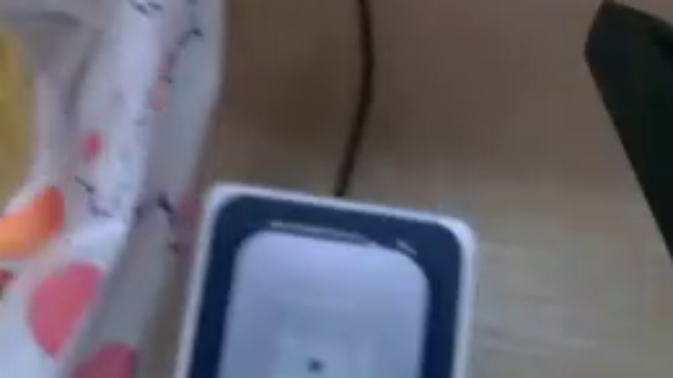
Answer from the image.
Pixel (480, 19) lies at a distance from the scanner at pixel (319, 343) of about 198 mm.
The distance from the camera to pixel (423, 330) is 300 mm.
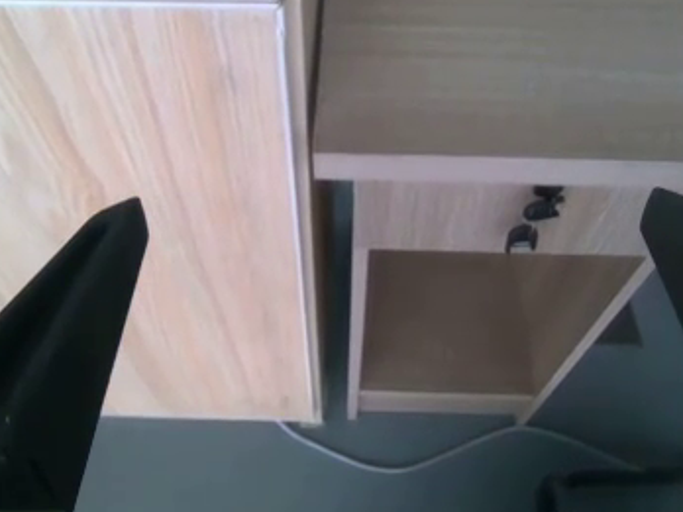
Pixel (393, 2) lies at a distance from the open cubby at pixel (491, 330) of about 636 mm.
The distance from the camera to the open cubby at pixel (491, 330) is 1039 mm.
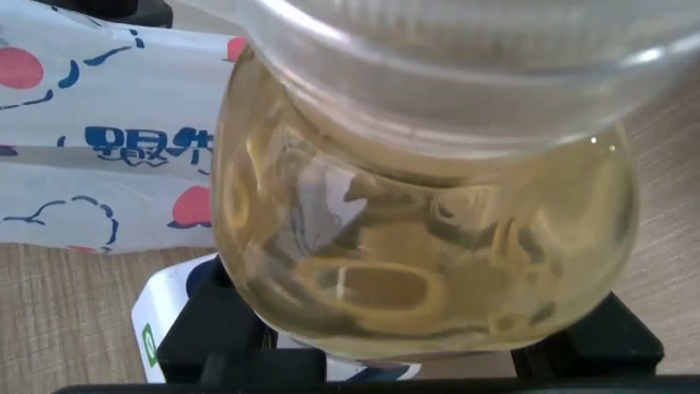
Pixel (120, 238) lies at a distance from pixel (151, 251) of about 36 mm.
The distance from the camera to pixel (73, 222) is 161 mm.
